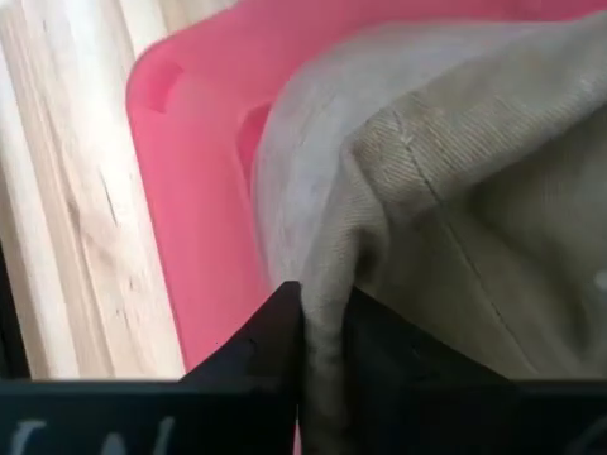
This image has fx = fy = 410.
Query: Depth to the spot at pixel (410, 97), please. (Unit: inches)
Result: About 3.4in
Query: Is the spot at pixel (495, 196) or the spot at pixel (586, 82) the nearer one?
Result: The spot at pixel (586, 82)
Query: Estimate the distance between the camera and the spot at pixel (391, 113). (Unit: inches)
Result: About 3.3in
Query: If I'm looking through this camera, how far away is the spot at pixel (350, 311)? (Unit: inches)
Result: About 3.4in
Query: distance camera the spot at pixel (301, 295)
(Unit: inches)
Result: About 3.5in
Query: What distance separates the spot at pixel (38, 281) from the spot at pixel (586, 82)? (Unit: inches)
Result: About 11.1in
